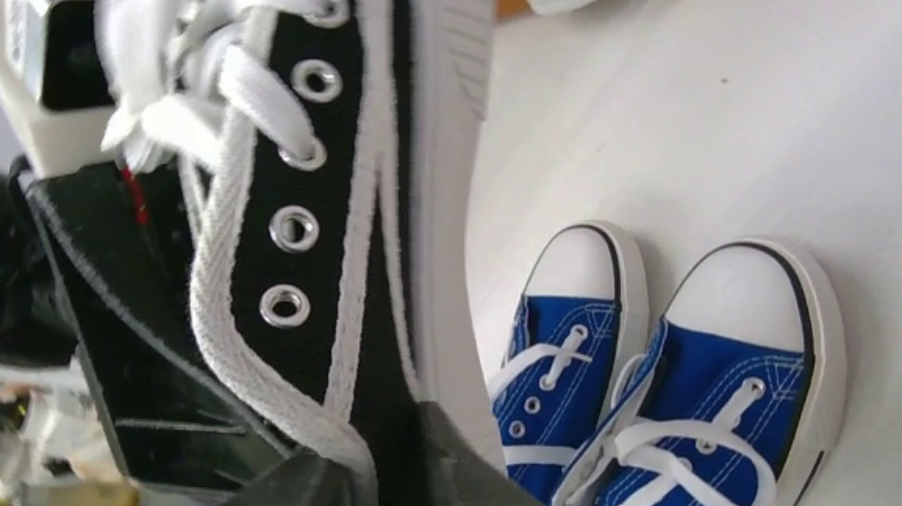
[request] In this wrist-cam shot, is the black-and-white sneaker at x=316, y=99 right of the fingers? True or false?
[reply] False.
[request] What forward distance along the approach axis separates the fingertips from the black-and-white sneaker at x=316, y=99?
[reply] Approx. 37 millimetres.
